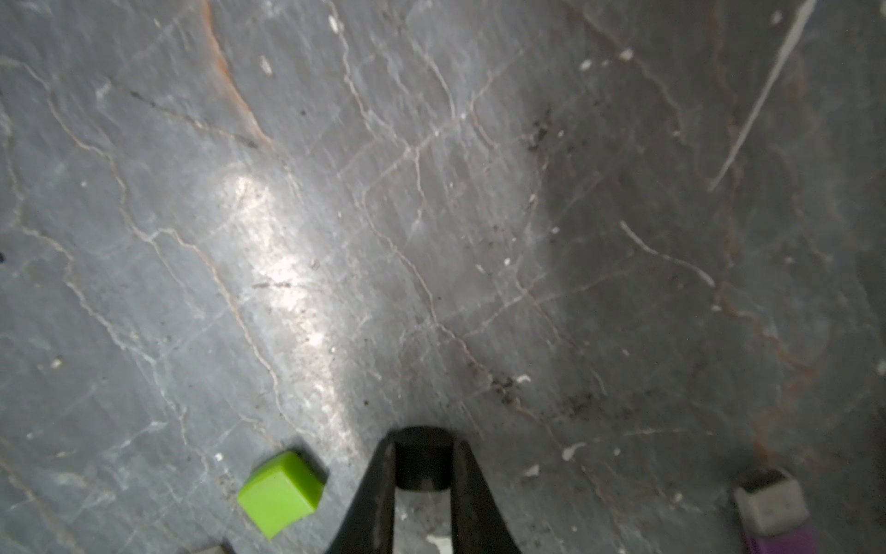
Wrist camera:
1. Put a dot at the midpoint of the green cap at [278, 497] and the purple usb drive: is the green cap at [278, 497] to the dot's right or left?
left
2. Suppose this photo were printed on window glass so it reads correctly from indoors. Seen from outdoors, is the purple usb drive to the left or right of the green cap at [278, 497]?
left
